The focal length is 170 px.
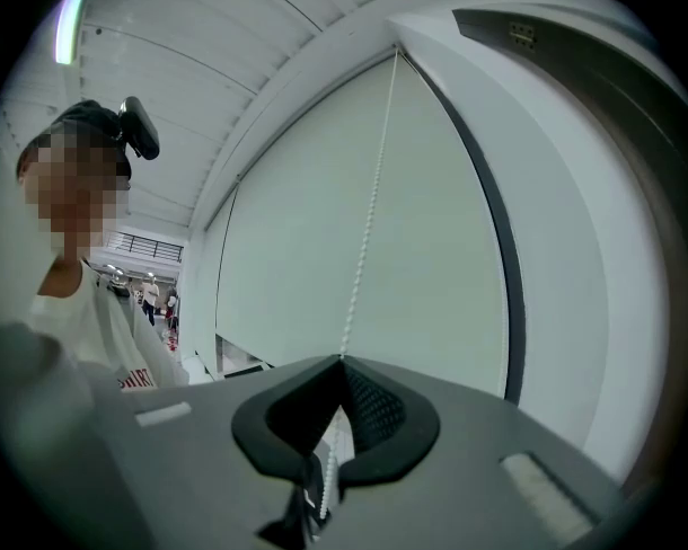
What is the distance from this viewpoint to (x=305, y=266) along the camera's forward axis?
0.597 meters

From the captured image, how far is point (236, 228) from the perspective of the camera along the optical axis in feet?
3.883

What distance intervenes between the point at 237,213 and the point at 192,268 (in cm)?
203.1

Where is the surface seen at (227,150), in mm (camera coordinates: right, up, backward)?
(-1121, 1194, -1222)

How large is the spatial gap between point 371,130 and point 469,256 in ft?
1.818

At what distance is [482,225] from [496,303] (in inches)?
6.48

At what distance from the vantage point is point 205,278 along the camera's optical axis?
1707 mm

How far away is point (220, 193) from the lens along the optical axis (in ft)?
5.408

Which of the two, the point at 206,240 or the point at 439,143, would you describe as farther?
the point at 206,240

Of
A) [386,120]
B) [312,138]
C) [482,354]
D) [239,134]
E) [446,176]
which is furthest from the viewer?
[239,134]

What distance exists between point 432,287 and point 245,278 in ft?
3.151

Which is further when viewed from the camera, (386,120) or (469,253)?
(386,120)

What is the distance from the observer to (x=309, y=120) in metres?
0.804

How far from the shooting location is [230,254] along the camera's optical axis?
116.8 centimetres

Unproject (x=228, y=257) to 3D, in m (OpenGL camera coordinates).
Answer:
(-0.920, 0.138, -1.200)

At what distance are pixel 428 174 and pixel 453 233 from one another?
180mm

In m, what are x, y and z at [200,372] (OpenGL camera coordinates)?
(-1.859, -1.265, -1.636)

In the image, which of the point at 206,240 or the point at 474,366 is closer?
the point at 474,366

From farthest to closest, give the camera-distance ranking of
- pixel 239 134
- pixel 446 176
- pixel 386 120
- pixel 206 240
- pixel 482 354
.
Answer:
pixel 206 240 > pixel 239 134 > pixel 386 120 > pixel 446 176 > pixel 482 354

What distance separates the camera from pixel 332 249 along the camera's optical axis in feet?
1.737

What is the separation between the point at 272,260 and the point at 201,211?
239.2 cm

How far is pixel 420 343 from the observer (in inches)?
13.42

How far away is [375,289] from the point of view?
0.424 meters
